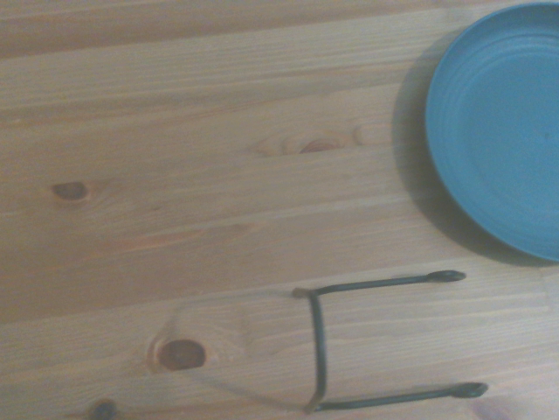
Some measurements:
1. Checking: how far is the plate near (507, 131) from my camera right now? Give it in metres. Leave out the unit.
0.396
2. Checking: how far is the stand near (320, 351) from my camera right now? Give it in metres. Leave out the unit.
0.357
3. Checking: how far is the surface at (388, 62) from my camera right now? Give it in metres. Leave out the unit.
0.414
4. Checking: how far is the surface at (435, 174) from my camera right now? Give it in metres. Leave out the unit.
0.390
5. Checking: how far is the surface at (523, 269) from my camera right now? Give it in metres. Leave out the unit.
0.374
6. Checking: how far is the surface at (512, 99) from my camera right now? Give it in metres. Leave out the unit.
0.402
